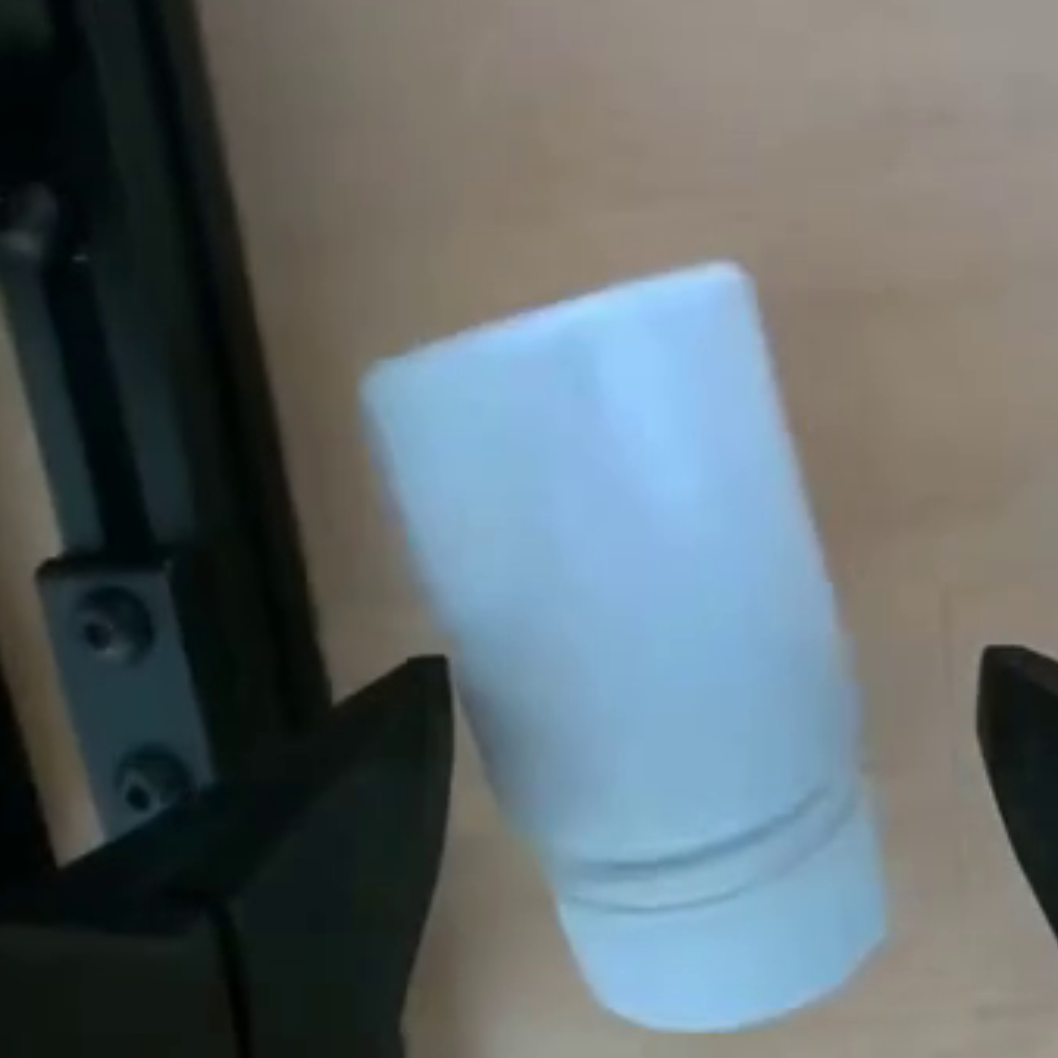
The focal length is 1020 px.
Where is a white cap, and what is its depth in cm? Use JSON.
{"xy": [577, 427], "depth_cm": 8.6}
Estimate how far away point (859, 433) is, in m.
0.117
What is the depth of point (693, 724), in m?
0.094
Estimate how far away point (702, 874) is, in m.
0.097
